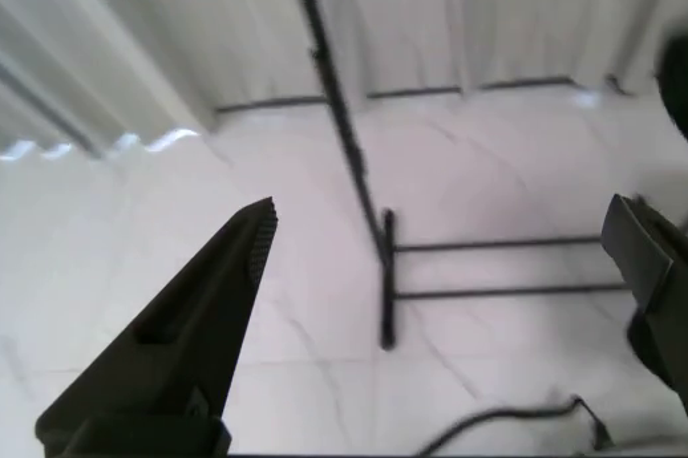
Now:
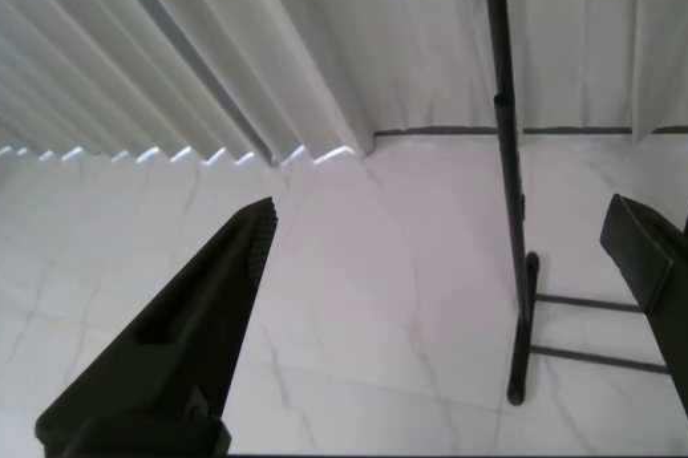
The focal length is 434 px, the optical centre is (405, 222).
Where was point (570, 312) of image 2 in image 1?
[427, 258]
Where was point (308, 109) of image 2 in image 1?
[131, 88]
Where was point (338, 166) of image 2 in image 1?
[178, 150]
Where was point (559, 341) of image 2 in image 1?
[420, 285]
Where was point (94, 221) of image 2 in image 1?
out of view
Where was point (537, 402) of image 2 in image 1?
[407, 344]
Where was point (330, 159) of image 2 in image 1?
[166, 143]
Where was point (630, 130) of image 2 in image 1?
[460, 88]
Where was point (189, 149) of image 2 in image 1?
out of view
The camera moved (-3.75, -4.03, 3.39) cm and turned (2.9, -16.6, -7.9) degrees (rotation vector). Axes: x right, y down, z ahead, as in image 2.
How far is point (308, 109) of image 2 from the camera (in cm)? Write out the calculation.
Match in image 1: (131, 88)
Lens distortion: small
Corrected for the turn = (131, 88) rotated by (-2.9, 16.6, 7.9) degrees = (301, 102)
Disparity in x = 301 - 308 = -7 px, too small to triangulate
Estimated depth ≈ 151.8 cm
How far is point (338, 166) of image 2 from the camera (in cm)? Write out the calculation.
Match in image 1: (178, 150)
Lens distortion: small
Corrected for the turn = (178, 150) rotated by (-2.9, 16.6, 7.9) degrees = (330, 159)
Disparity in x = 330 - 338 = -8 px, too small to triangulate
Estimated depth ≈ 163.1 cm
